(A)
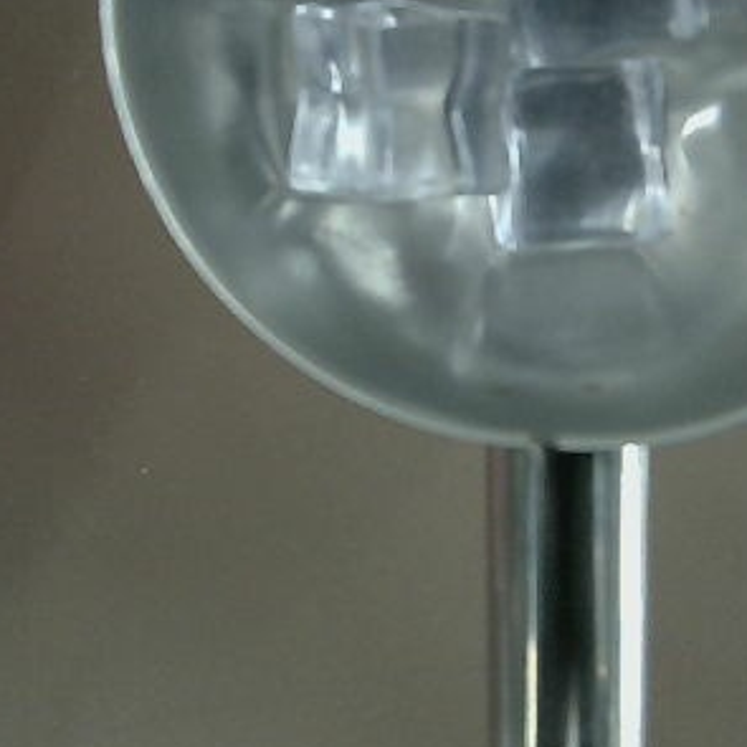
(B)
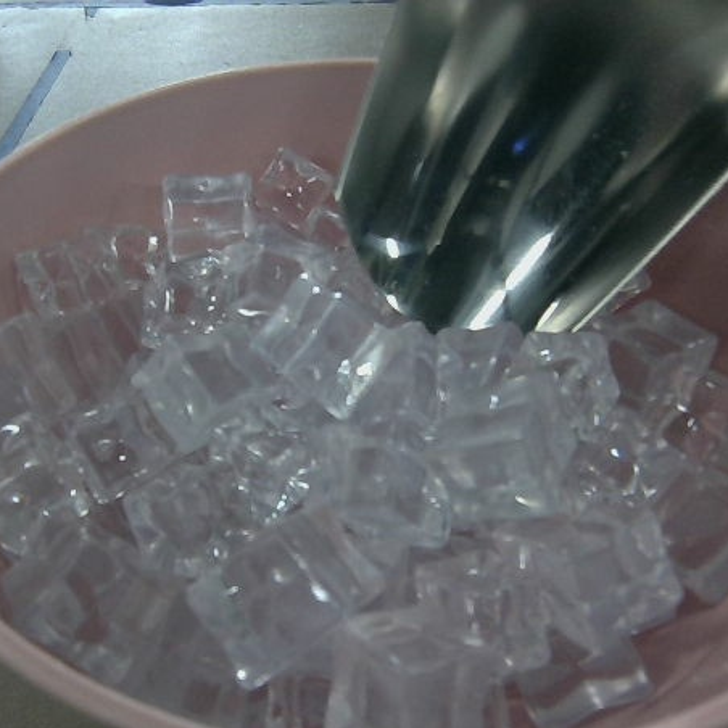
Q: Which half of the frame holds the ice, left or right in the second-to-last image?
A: right
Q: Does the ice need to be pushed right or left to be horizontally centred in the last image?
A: right
